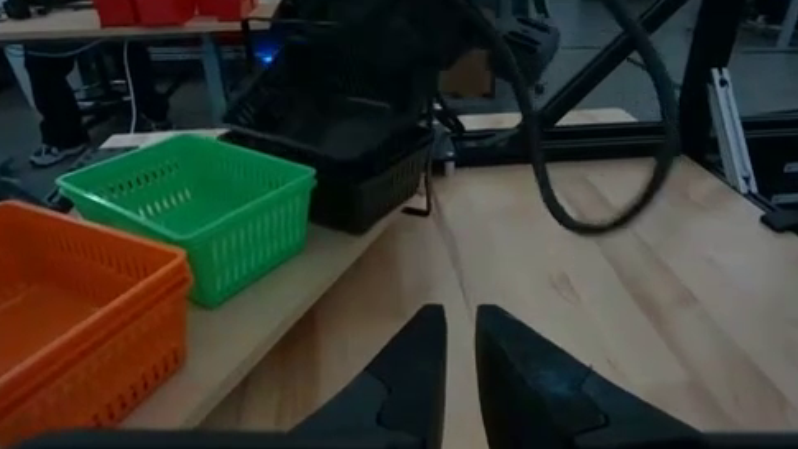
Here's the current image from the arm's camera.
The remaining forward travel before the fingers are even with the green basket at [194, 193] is 34 centimeters.
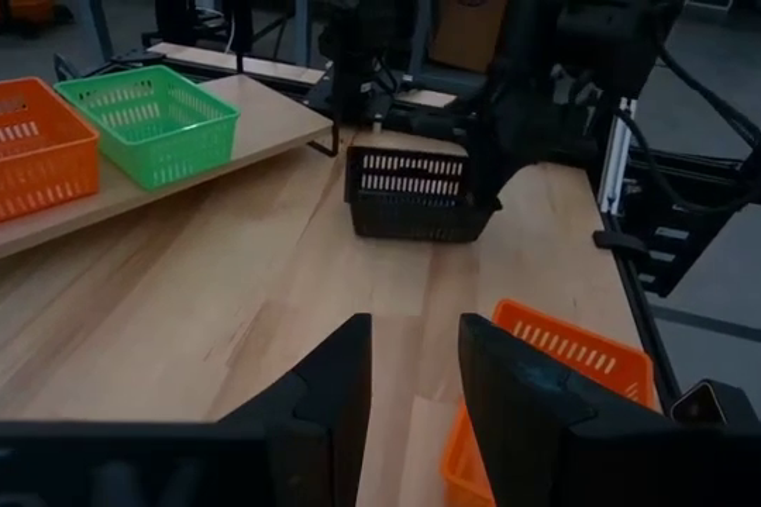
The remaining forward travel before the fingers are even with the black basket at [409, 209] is 35 centimeters.
